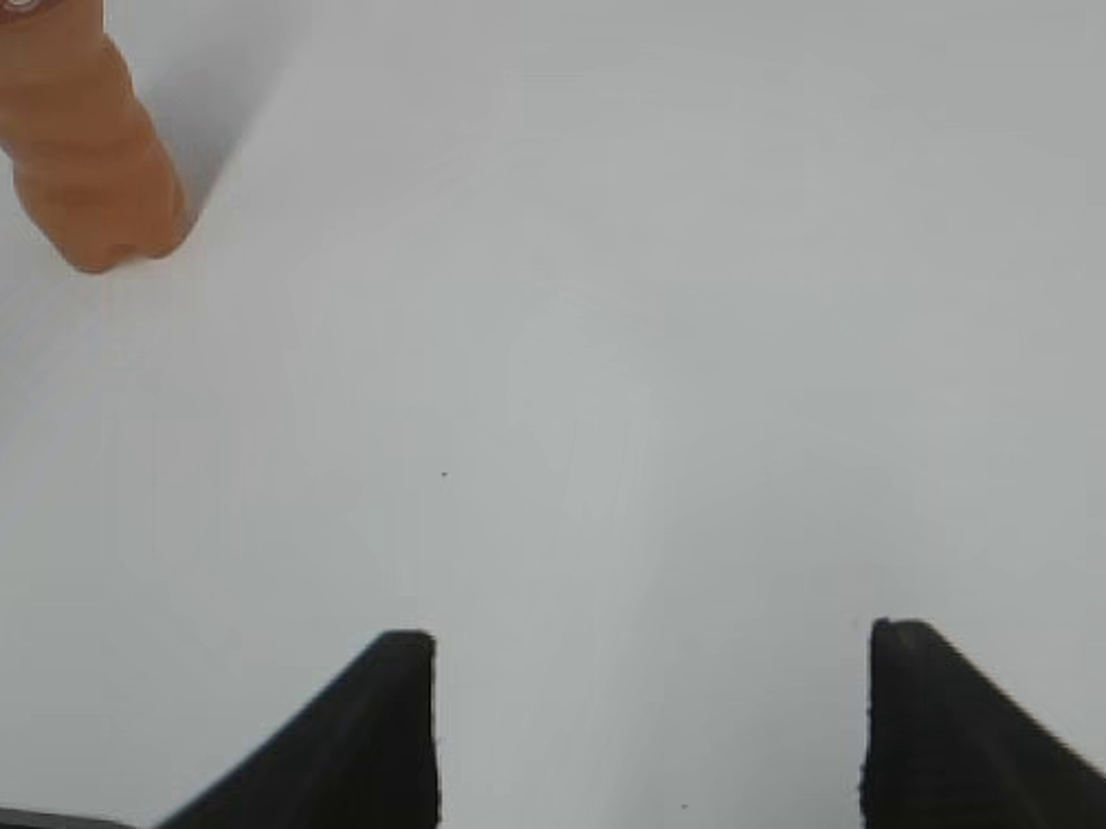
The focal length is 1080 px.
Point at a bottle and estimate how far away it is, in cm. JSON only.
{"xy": [82, 152], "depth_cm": 41.4}
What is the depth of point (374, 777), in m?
0.094
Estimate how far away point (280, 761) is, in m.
0.089
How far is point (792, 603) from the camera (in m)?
0.378
